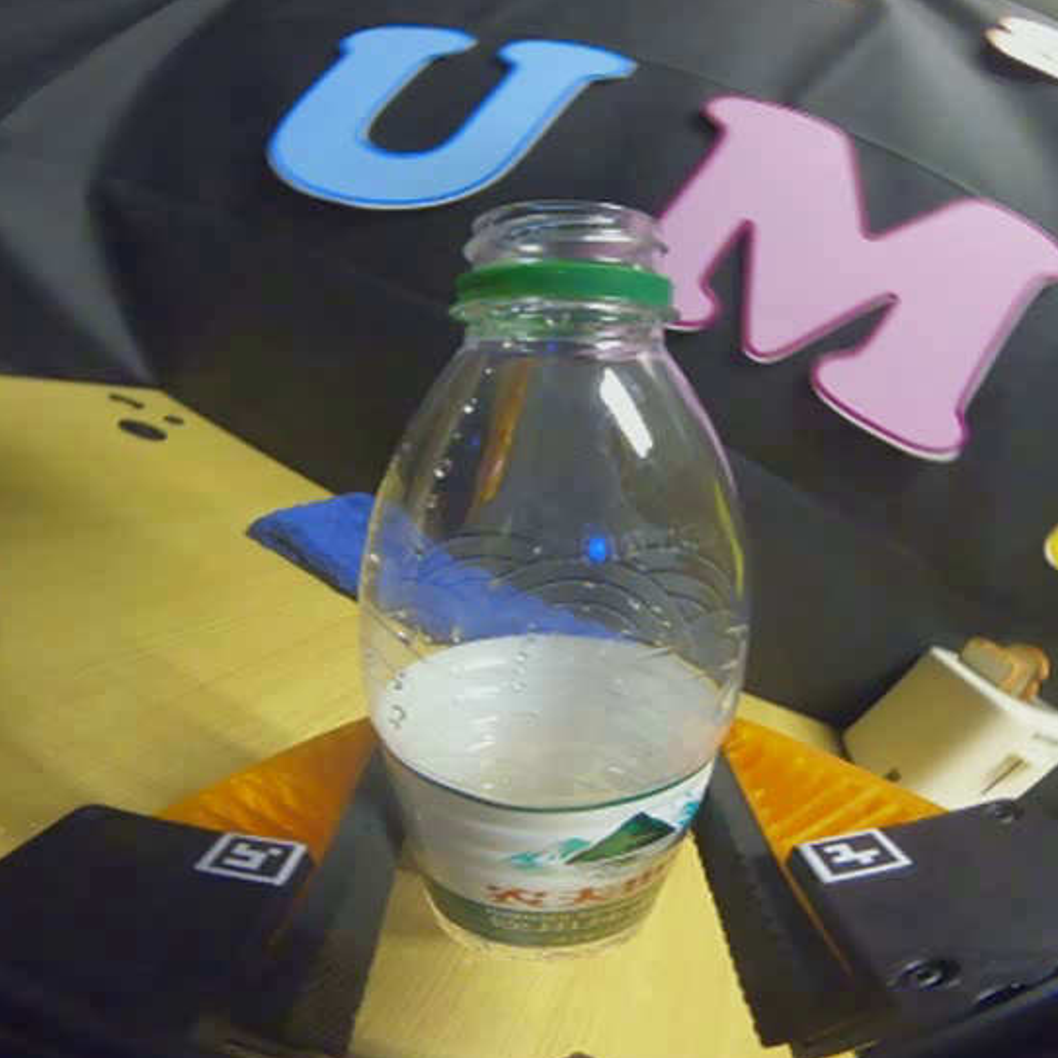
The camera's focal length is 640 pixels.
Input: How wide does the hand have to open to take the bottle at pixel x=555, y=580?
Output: roughly 6.2 cm
